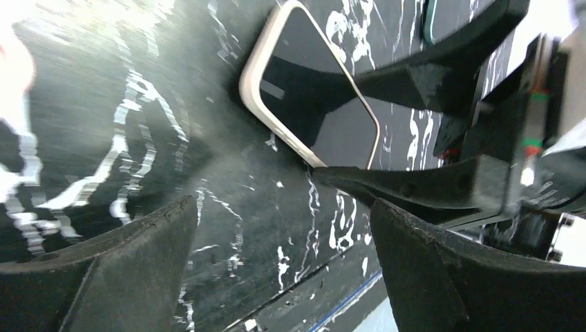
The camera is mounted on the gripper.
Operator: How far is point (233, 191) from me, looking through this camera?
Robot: 19 cm.
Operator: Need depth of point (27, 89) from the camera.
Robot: 11 cm.
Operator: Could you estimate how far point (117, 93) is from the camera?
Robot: 13 cm.
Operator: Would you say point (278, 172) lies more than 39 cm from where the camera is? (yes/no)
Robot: No.
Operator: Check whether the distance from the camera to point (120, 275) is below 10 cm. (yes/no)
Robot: Yes.
